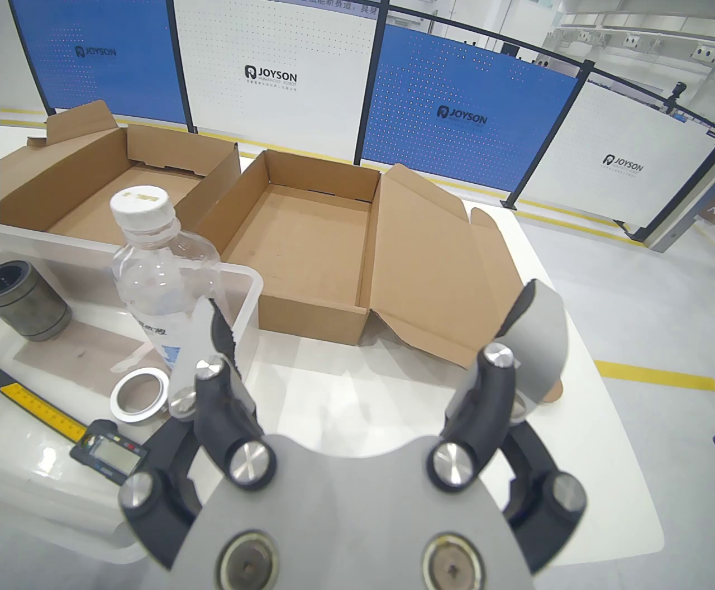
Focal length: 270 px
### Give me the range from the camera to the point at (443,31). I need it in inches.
62.1 in

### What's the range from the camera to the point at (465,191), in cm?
213.2 cm

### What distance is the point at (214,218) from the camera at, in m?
0.345 m

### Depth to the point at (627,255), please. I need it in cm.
215.3 cm

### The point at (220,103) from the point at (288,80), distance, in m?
0.601 m

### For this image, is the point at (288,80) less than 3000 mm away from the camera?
yes

